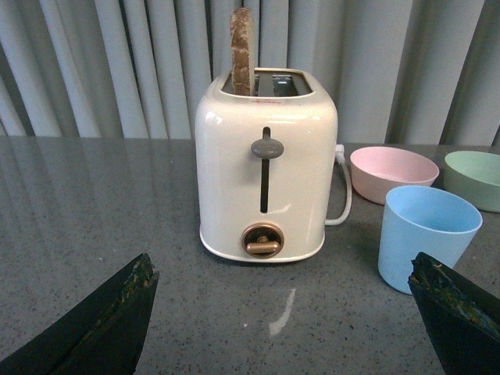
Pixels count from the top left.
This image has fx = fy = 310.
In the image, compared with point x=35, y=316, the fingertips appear higher.
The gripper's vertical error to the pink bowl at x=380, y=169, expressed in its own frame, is 14.5cm down.
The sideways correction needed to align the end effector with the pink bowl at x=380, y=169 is 19.8cm right.
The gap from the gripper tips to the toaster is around 13.6cm.
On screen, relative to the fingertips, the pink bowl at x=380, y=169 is higher.
